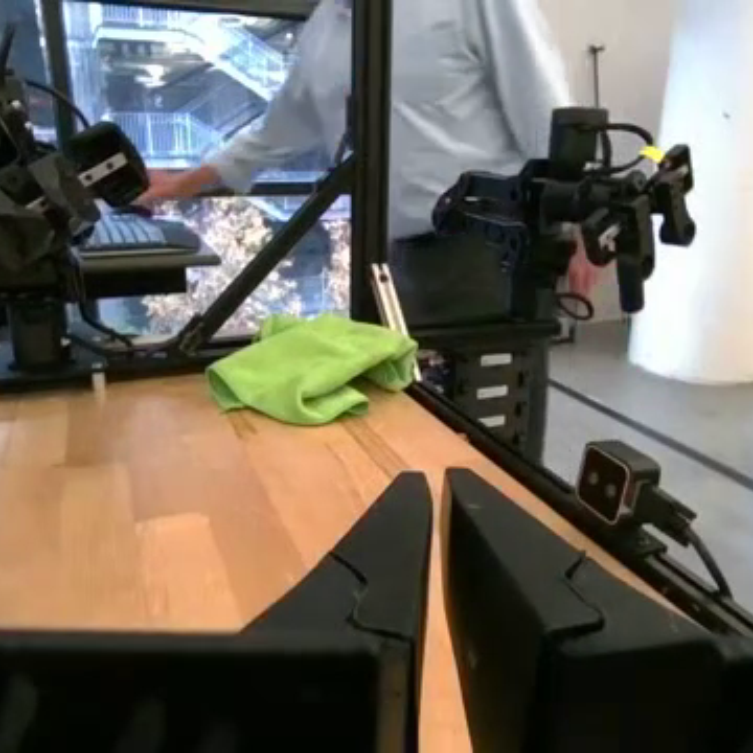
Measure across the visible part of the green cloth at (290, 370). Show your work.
True size: about 22.3 cm
Edges: (210, 370), (413, 370)
Size in pixels = 413 - 210 = 203 px
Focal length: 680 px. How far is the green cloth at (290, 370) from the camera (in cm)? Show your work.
Distance = focal length * true size / size in pixels = 680 * 22.3 / 203 = 74.7 cm
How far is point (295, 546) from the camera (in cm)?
45.8
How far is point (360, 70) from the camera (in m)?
0.779
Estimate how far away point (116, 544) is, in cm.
45.6
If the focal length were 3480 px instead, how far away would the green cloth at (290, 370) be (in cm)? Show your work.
Distance = focal length * true size / size in pixels = 3480 * 22.3 / 203 = 382.3 cm
